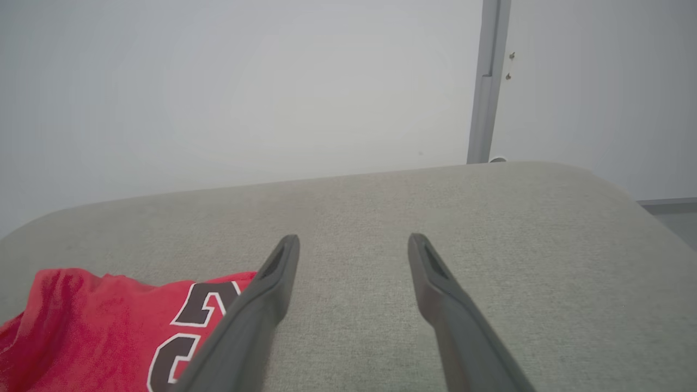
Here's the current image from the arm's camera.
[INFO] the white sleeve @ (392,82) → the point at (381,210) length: Not found.
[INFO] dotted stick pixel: Not in frame.
[INFO] the point at (220,274) observed depth: 29 centimeters.
[INFO] estimated depth of the garment @ (109,327): 20 centimeters.
[INFO] the point at (151,377) depth (from camera): 18 centimeters.
